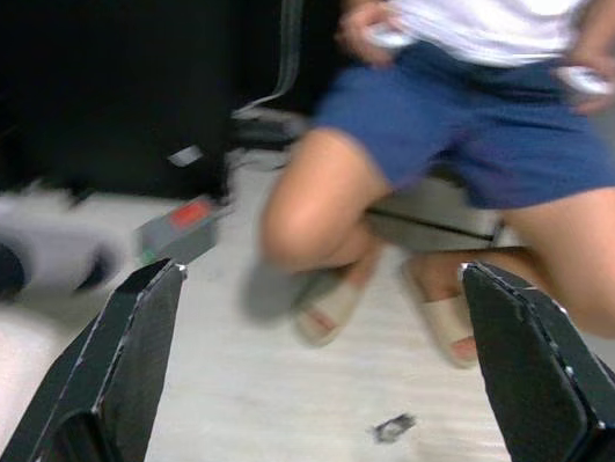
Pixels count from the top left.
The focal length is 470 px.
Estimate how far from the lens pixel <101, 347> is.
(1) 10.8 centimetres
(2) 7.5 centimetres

2

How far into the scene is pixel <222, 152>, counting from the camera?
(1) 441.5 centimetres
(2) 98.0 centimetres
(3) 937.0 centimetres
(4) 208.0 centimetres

2

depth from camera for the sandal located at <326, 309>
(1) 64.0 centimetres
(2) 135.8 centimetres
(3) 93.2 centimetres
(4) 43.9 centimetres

3

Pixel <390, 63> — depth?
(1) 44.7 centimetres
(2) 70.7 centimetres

2

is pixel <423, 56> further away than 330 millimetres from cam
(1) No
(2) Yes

2

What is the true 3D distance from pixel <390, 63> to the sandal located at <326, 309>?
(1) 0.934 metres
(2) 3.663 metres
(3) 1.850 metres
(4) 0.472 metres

4

